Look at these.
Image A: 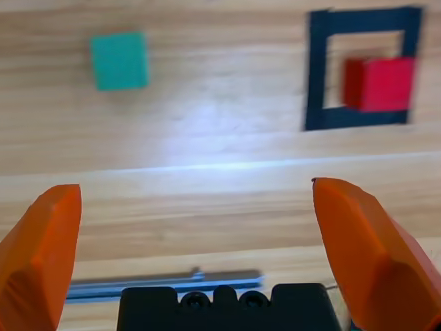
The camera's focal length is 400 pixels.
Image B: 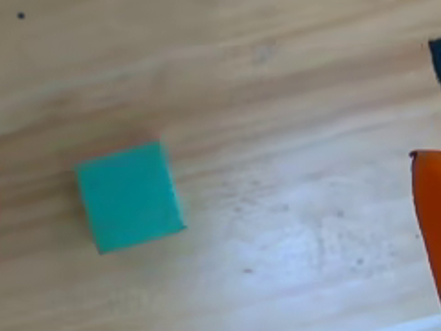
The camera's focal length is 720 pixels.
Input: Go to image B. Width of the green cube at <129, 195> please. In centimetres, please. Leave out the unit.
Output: 4
